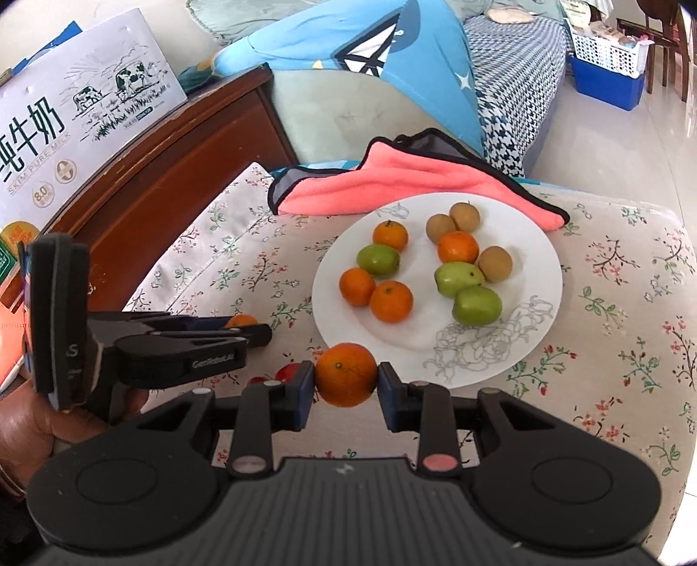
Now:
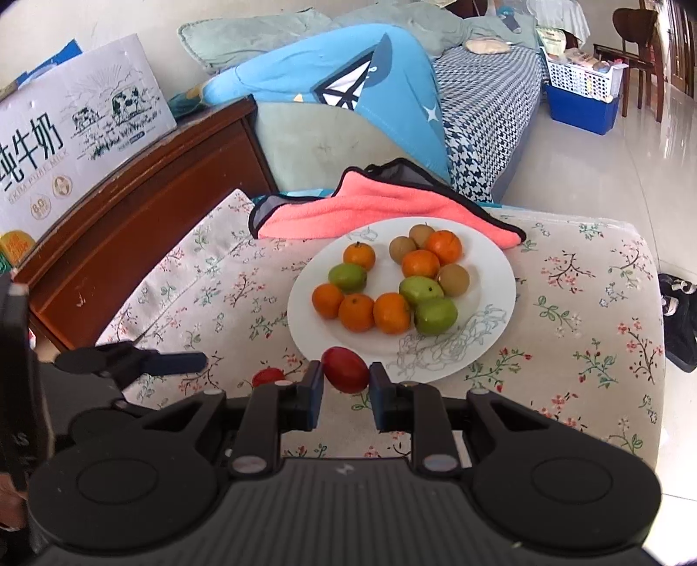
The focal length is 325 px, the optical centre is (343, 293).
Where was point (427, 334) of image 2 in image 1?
[466, 327]
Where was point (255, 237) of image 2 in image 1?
[275, 214]
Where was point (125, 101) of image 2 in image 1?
[130, 77]
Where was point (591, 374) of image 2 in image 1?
[635, 377]
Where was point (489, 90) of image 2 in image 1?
[517, 59]
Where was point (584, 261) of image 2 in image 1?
[628, 249]
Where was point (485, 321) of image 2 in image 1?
[531, 315]
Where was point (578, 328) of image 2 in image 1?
[624, 325]
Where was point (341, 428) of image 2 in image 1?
[372, 432]
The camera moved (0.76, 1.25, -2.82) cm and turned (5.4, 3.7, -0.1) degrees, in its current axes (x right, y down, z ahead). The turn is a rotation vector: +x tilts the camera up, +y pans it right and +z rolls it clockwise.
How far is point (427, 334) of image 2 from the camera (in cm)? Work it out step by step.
Match in image 1: (466, 327)
Lens distortion: too large to triangulate
Depth ≈ 24.0 cm
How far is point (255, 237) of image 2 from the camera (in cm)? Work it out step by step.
Match in image 1: (275, 214)
Lens distortion: small
Without the rotation = (275, 214) rotated by (-5.4, -3.7, 0.1) degrees = (254, 245)
Shift in y = 245 − 237 = 8 px, too small to triangulate
Depth ≈ 44.8 cm
